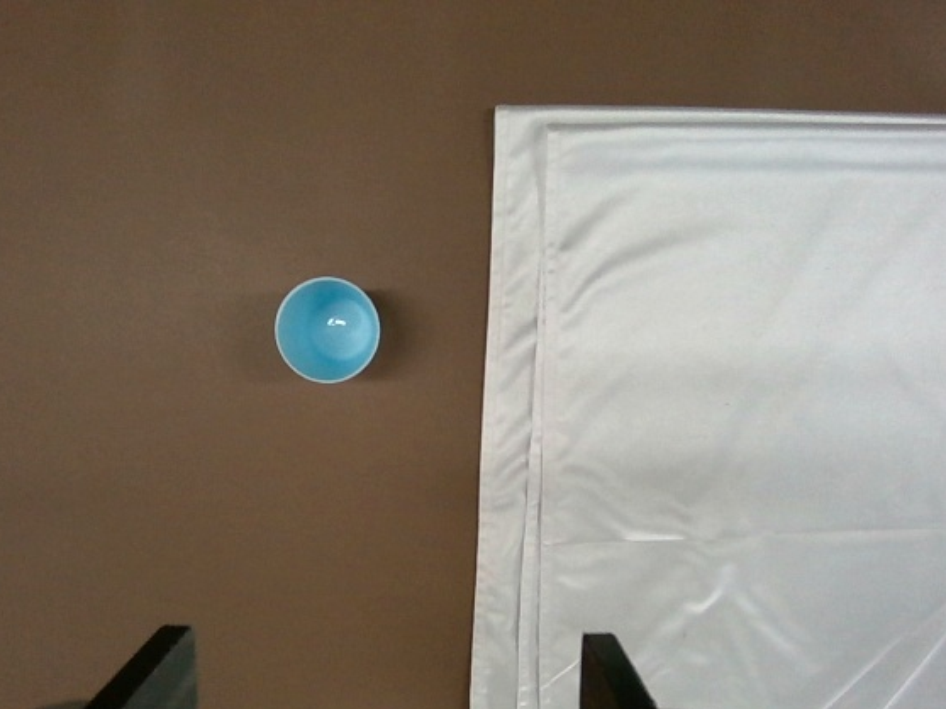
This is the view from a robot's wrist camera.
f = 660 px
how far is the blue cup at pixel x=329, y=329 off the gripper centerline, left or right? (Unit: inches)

Left by 2.9 in.

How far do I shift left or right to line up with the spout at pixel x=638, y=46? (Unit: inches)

I can't see the spout here.

